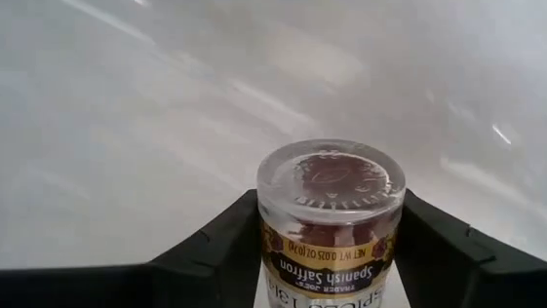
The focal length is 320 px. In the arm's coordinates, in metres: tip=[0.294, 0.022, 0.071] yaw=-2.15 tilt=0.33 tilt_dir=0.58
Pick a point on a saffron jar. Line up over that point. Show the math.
Saffron jar: pixel (329, 227)
Spot straight below the gripper: (327, 202)
Offset right in the image ≈ 0.007 m
Offset up in the image ≈ 0.009 m, after correcting for the viewing angle (in raw pixels, the point is below the landing spot)
Image right, in the arm's axes = (cos(yaw), sin(yaw)) = (cos(-2.15), sin(-2.15)) = (-0.547, -0.837)
Image up, in the arm's axes = (-sin(yaw), cos(yaw)) = (0.837, -0.547)
Move = offset right × image right + offset up × image up = 0.007 × (-0.547, -0.837) + 0.009 × (0.837, -0.547) = (0.004, -0.011) m
Goal = tip + move = (0.294, 0.022) + (0.004, -0.011) = (0.298, 0.011) m
Length of the move = √(0.004² + (-0.011)²) = 0.012 m
Lined up already (within 0.02 m)? 0.012 < 0.02, so yes
